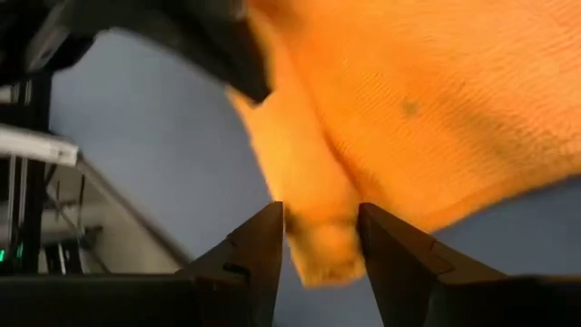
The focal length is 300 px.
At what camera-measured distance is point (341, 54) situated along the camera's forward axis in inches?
4.47

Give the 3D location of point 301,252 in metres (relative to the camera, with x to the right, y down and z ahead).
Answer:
(0.005, 0.030, 0.100)

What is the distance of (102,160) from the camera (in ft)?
1.072

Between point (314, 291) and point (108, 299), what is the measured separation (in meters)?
0.116

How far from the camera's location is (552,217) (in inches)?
3.33

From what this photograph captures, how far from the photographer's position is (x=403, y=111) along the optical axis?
10.1 cm

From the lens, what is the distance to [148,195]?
255 millimetres

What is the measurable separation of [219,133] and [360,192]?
0.109 m

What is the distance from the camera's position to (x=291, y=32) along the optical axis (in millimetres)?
126

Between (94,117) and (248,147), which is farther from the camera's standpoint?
(94,117)

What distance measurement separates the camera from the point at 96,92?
32.8 centimetres

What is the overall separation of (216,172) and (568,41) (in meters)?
0.168

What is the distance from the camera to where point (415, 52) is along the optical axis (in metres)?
0.098

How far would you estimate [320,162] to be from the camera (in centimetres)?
10.5

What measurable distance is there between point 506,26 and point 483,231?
62mm

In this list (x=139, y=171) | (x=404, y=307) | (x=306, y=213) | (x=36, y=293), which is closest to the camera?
(x=36, y=293)

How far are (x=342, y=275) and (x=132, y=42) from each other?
10.72 inches

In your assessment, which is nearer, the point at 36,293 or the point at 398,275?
the point at 36,293

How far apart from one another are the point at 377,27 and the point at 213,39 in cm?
6.4

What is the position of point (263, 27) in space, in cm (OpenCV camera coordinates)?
(-1.1, -5.9, 12.6)

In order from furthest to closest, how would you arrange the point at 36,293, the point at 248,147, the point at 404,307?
1. the point at 248,147
2. the point at 404,307
3. the point at 36,293

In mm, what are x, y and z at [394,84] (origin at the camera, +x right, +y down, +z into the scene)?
(37, -28, 103)

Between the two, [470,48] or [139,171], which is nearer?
[470,48]
